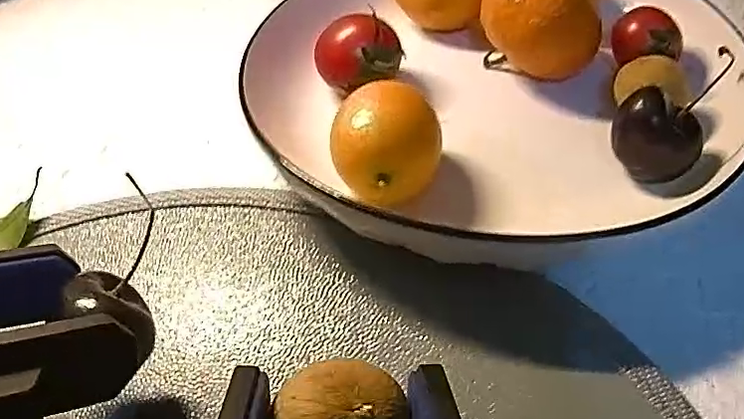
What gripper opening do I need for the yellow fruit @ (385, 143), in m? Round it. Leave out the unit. 0.03
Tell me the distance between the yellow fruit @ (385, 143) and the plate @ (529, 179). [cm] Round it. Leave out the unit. 5
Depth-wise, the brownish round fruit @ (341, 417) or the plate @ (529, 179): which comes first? brownish round fruit
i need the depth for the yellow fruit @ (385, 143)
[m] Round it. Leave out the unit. 0.16
